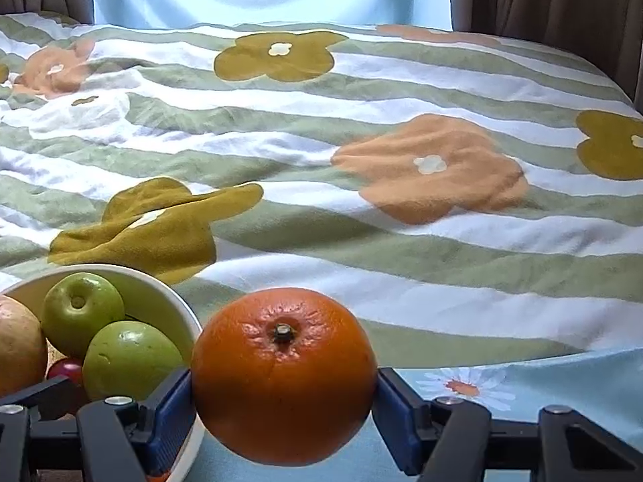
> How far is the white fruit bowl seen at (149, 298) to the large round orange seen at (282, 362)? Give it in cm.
20.2
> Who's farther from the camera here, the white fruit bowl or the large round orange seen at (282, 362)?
white fruit bowl
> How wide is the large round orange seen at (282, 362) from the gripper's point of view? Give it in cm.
4.7
